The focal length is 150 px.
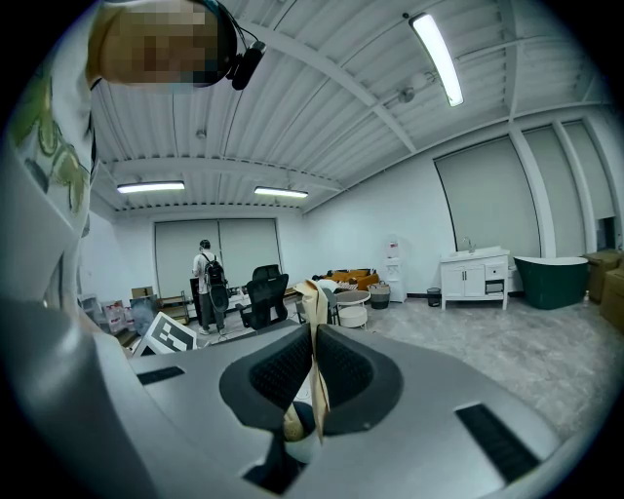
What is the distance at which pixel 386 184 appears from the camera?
3034 mm

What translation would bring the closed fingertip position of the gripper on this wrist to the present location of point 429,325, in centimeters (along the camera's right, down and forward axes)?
(164.9, 96.5, 153.7)

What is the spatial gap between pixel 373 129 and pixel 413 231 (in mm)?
2077

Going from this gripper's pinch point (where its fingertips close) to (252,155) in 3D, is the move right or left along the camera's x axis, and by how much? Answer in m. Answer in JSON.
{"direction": "left", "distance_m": 1.063}

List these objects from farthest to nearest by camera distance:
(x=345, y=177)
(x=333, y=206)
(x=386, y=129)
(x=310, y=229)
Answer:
(x=310, y=229) > (x=333, y=206) > (x=345, y=177) > (x=386, y=129)

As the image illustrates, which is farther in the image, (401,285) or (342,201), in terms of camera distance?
(342,201)

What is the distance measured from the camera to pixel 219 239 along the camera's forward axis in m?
3.828

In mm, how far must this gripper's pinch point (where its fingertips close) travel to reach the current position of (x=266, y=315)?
1879

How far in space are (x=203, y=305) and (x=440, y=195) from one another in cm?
481.9

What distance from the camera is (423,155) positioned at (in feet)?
7.487

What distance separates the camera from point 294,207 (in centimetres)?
518.8

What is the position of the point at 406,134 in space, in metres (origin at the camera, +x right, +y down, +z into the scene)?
(1.573, -2.007, 1.851)

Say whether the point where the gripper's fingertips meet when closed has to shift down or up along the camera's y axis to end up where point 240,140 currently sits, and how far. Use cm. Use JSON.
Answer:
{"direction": "up", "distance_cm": 178.2}

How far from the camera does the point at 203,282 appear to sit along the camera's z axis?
221.3 cm

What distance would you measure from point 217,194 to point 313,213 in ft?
9.982

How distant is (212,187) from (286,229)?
261.1 cm

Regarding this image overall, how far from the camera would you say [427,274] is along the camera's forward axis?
2508 millimetres

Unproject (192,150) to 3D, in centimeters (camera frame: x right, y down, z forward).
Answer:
(-190.9, -162.6, 168.3)

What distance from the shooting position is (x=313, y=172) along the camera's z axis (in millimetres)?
3192

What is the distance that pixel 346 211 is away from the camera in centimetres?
401.7

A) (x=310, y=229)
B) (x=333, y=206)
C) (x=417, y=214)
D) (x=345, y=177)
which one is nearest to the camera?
(x=417, y=214)

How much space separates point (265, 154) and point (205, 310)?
299.8 cm

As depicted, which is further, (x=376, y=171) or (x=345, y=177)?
(x=345, y=177)

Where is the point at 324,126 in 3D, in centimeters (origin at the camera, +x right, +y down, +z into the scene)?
(17.4, -193.8, 185.5)

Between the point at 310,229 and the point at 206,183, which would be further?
the point at 310,229

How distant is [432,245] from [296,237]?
13.035 feet

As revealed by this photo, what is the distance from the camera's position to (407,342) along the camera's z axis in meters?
1.456
